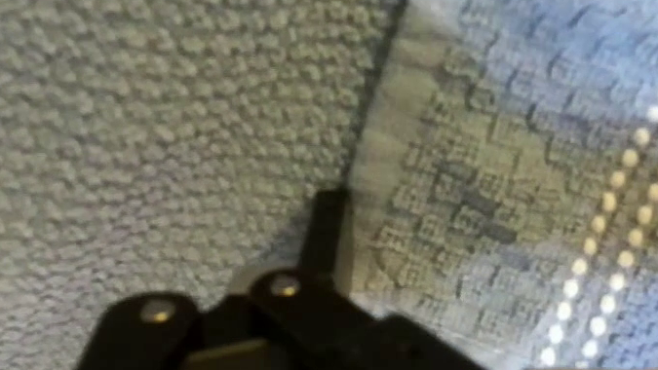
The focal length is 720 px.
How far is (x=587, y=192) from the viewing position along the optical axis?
0.520ft

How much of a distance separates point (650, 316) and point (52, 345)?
0.14 metres

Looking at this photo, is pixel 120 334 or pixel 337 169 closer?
pixel 120 334

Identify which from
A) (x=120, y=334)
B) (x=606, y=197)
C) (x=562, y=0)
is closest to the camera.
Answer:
(x=120, y=334)

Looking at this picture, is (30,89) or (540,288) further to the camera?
(540,288)

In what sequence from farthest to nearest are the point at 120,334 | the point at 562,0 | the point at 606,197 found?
the point at 606,197 → the point at 562,0 → the point at 120,334

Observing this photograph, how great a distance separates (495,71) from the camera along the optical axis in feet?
0.47

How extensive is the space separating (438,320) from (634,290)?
0.05m

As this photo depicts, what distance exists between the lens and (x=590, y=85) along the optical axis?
0.15 meters

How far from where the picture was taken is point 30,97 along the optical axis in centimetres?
14.1

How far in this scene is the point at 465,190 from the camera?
15.6 centimetres

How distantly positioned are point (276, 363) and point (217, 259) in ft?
0.17

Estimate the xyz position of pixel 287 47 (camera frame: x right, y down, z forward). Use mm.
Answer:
(-8, -27, 141)

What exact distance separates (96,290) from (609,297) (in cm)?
12.0

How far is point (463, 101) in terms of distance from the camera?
14.7 cm

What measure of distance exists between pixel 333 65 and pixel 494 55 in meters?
0.03

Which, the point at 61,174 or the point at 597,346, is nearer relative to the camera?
the point at 61,174

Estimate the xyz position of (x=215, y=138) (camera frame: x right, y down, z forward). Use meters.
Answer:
(-0.023, -0.010, 0.149)

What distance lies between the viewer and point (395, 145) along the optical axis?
152 mm

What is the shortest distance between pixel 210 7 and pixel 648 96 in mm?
93

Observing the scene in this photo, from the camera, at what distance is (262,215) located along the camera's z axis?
160 millimetres

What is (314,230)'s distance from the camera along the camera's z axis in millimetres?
139

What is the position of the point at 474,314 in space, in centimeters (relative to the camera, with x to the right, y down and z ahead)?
(3.5, 3.1, 17.2)
